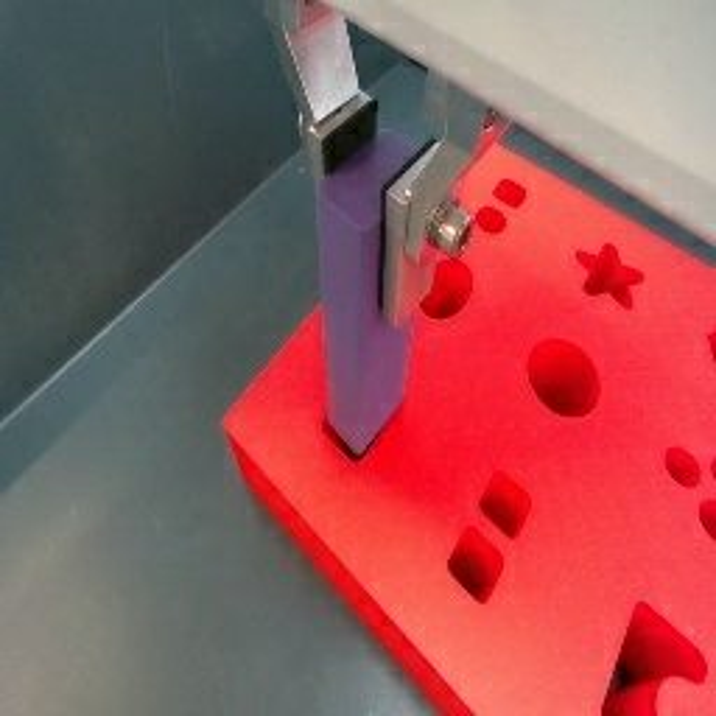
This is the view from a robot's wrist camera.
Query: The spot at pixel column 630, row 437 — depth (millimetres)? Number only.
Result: 199
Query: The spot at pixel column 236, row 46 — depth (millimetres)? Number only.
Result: 305
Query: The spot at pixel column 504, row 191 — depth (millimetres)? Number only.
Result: 282
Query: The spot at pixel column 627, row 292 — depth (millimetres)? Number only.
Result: 238
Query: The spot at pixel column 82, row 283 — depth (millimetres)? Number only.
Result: 273
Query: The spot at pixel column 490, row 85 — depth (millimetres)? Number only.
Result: 73
